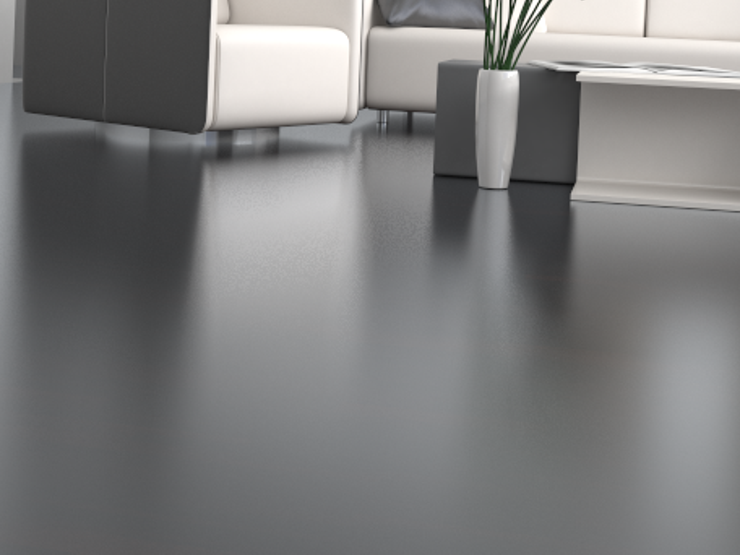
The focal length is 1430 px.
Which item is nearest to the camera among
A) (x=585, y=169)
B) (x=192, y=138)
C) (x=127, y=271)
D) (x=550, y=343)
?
(x=550, y=343)

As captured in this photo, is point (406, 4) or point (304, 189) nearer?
point (304, 189)

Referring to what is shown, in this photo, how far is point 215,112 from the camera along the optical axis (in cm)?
438

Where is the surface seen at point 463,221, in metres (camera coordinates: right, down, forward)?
(0.21, -0.12, 3.19)

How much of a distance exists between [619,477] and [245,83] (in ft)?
10.1

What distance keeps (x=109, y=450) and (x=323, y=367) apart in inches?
16.8

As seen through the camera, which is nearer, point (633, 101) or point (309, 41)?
point (633, 101)

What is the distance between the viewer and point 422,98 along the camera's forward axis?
547cm

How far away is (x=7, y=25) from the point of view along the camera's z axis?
6.88 m

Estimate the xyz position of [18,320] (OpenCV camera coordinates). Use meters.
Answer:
(-0.50, 0.06, 2.09)

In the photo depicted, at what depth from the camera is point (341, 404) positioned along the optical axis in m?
1.74

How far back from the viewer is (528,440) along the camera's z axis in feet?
5.37

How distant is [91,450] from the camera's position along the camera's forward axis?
1537 mm

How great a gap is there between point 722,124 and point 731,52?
5.12ft

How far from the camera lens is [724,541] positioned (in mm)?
1364

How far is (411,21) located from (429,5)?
0.36ft

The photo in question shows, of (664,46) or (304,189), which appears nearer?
(304,189)

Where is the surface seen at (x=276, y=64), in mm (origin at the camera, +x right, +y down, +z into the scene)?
(-300, -679, 4538)

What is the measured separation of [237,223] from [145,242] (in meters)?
0.32

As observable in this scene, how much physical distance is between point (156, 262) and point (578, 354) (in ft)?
2.84

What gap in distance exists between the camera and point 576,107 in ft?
12.7

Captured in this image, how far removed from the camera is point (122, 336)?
2.02 meters

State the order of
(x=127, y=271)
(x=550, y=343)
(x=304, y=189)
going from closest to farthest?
(x=550, y=343) < (x=127, y=271) < (x=304, y=189)
